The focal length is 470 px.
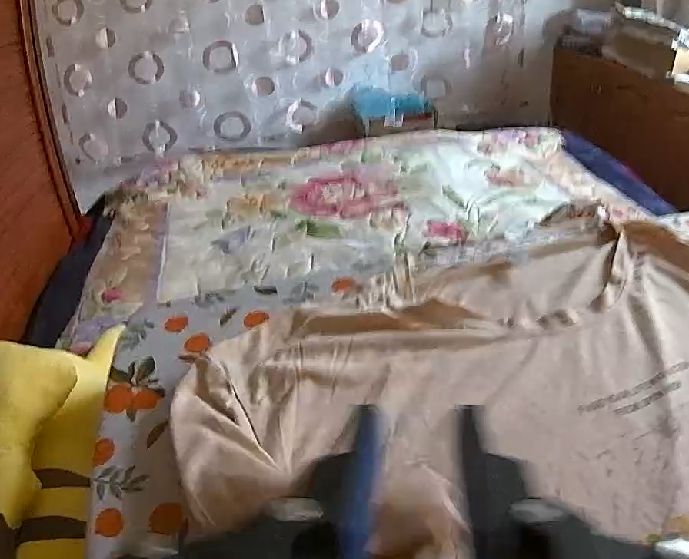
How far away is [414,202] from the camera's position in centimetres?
105.5

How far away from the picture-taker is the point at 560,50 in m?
1.82

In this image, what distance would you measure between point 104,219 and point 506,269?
1.03m

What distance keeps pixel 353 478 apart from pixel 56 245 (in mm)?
1074

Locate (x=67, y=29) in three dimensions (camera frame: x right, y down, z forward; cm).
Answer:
(-111.5, -96.6, 143.4)

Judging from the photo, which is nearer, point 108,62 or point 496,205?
point 496,205

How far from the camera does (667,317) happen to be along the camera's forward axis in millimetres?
287

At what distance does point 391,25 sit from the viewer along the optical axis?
1.75m

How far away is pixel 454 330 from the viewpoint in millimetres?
294

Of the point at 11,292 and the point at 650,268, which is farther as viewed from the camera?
the point at 11,292

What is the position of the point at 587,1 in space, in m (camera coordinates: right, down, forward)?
(1.073, -1.339, 1.738)

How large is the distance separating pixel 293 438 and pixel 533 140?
53.66 inches

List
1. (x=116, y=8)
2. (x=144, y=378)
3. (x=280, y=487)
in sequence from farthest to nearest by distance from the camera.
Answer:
1. (x=116, y=8)
2. (x=144, y=378)
3. (x=280, y=487)

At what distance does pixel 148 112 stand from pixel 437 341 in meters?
1.83

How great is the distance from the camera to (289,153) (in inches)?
52.97

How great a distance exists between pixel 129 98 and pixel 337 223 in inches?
49.44

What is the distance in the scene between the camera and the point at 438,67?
1.86 meters

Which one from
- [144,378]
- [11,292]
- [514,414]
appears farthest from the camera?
[11,292]

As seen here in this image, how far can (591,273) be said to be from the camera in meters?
0.34

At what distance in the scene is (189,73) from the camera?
1690 millimetres

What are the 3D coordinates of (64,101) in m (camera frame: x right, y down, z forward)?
(-1.163, -0.722, 1.598)

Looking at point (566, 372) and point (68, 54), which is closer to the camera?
point (566, 372)

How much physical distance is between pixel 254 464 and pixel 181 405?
0.06 metres
